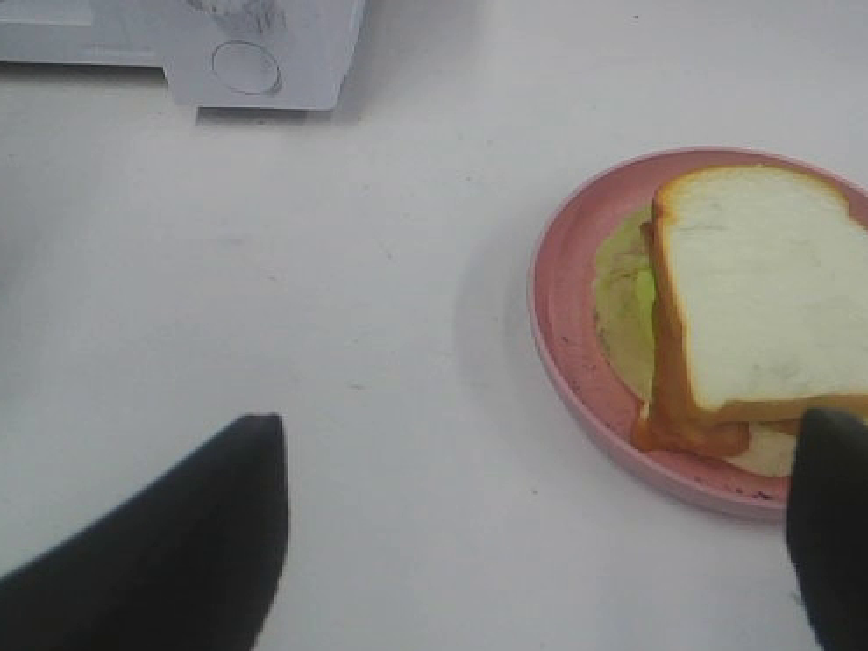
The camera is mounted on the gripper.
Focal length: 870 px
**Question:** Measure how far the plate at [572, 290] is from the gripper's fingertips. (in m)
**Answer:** It measures 0.315 m.

